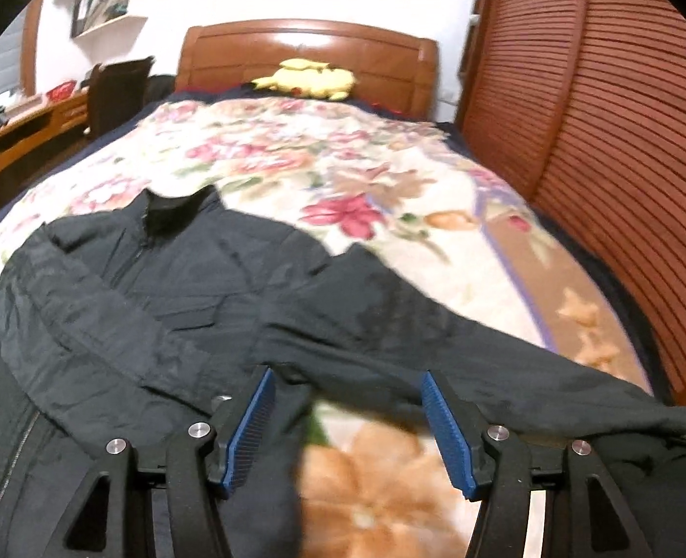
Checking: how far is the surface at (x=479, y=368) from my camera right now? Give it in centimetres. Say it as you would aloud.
Twenty-five centimetres.

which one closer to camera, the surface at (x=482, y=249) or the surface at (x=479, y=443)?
The surface at (x=479, y=443).

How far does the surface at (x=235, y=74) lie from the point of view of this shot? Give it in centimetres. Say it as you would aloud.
One hundred thirty-one centimetres.

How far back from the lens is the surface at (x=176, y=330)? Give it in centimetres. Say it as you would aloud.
Twenty-six centimetres.

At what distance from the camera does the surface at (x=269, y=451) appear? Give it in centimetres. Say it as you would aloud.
Seventeen centimetres.

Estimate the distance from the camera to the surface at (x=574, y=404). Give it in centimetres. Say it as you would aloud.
Nineteen centimetres.

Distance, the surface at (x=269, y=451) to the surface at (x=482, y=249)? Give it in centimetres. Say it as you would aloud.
Thirty-nine centimetres.

